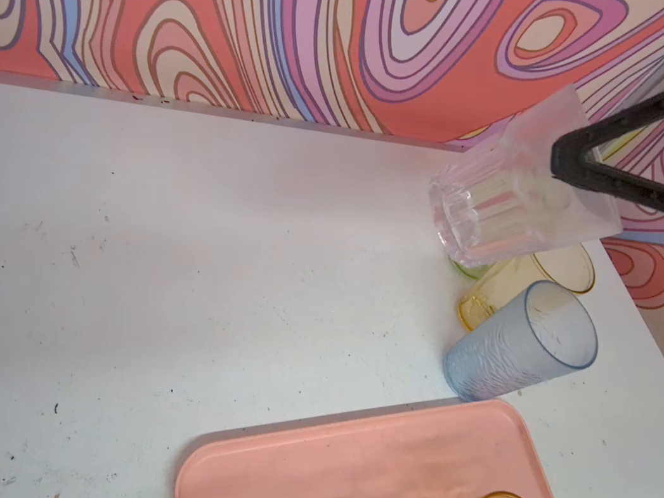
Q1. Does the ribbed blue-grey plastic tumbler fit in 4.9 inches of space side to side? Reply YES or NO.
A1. YES

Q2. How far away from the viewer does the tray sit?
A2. 14.8 inches, roughly.

